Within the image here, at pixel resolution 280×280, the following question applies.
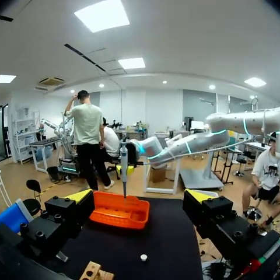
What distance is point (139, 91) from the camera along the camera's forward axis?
194.84 inches

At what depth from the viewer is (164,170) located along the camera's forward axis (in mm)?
2280

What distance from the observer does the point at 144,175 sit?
191.8 centimetres

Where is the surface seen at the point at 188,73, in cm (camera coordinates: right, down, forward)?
(147.8, -204.7, 321.4)

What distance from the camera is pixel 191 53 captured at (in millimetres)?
1965

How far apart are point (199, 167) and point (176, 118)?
2.699 m

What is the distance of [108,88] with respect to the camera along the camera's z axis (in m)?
4.831

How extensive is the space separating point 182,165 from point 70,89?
4.826 meters

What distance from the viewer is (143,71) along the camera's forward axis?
330.9cm

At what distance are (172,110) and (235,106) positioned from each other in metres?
3.326

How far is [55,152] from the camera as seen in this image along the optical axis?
13.275ft

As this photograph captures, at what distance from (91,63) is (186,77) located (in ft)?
9.099

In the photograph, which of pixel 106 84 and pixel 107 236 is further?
pixel 106 84

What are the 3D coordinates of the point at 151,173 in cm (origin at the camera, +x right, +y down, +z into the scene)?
(22.9, 63.6, 228.8)

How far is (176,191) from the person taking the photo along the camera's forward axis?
6.545 ft

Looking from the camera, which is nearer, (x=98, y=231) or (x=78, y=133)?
(x=98, y=231)

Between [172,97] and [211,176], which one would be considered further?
[172,97]
